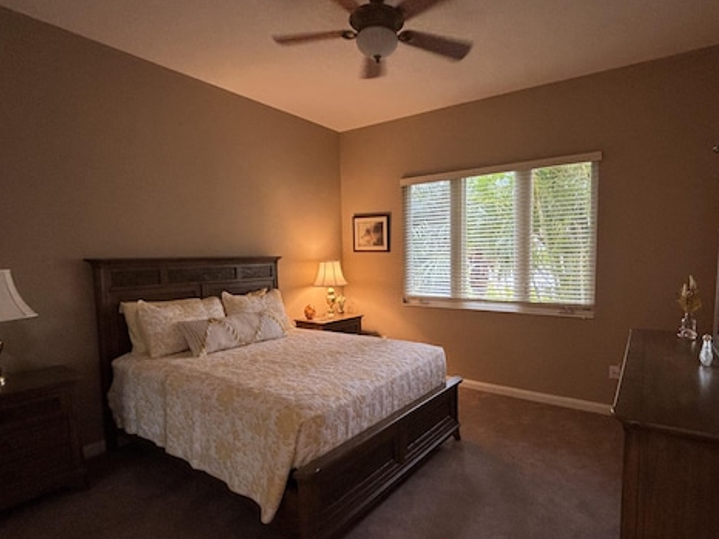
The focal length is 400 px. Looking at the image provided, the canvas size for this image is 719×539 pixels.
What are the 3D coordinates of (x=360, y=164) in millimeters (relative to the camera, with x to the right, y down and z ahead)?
(44, -1228, 4821)

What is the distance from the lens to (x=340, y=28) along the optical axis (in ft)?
9.13

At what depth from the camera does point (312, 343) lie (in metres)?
3.21

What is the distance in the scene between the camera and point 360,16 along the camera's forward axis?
2205 mm

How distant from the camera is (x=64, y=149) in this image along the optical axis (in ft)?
9.83

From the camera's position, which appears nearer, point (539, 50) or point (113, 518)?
point (113, 518)

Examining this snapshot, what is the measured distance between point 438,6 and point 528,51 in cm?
90

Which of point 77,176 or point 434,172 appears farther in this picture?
point 434,172

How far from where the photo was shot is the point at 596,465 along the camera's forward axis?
2444 mm

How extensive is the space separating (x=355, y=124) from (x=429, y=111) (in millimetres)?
923

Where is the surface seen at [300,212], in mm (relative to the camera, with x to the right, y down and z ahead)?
(-619, -620, 4567)

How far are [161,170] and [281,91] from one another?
1268mm

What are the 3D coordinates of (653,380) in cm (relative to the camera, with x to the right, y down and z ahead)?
(112, 42, 138)

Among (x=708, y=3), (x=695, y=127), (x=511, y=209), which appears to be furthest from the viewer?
(x=511, y=209)

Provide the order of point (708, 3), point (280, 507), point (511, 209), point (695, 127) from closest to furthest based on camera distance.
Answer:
point (280, 507), point (708, 3), point (695, 127), point (511, 209)

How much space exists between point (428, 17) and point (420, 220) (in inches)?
81.7

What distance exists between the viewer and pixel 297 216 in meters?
4.54

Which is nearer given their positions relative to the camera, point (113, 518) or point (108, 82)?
point (113, 518)

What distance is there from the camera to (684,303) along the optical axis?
1998 millimetres

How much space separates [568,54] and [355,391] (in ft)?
9.43

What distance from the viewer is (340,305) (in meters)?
4.78

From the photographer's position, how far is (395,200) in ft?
14.9

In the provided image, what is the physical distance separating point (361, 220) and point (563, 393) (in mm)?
2866
